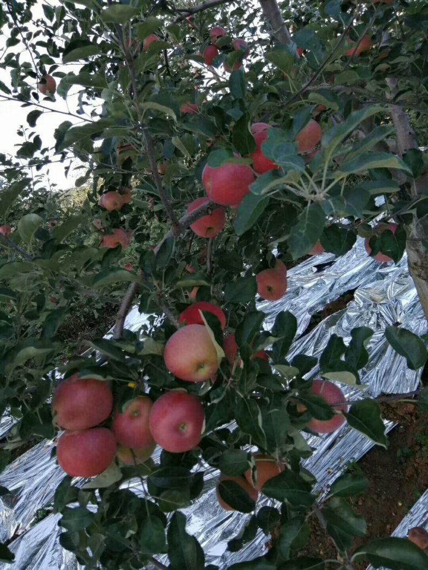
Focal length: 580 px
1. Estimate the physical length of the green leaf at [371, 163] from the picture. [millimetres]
90 millimeters
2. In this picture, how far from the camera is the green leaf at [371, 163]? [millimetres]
747 millimeters
